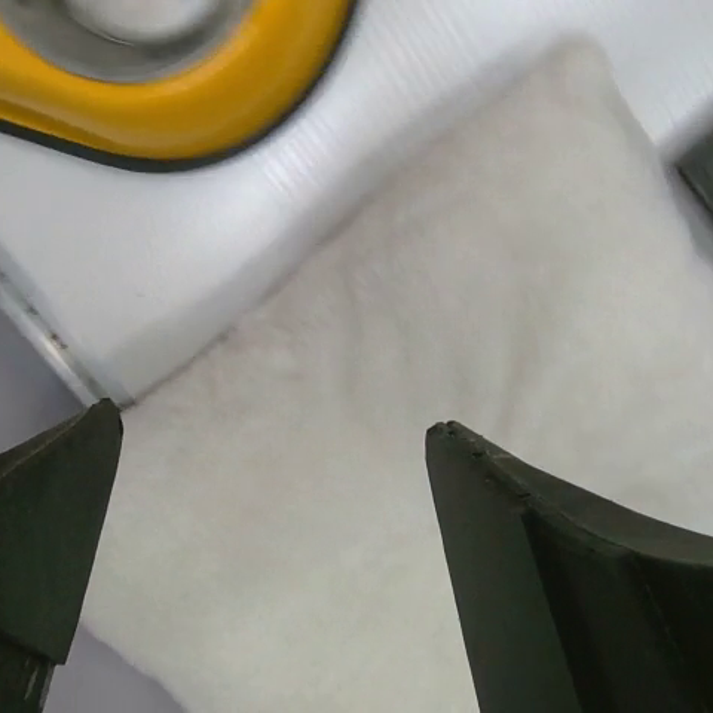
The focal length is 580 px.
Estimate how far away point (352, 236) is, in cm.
27.1
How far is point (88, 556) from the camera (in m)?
0.13
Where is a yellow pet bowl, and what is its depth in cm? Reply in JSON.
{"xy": [155, 75], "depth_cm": 26.4}
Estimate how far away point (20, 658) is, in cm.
10.1
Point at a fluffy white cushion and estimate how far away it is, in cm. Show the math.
Pixel: (437, 342)
Endpoints: (94, 629), (712, 267)
Size in the image = sqrt((712 - 94)^2 + (629 - 267)^2) = 716 px
Real size: about 33.1 cm
Depth = focal length * real size / size in the image = 580 * 33.1 / 716 = 26.8 cm
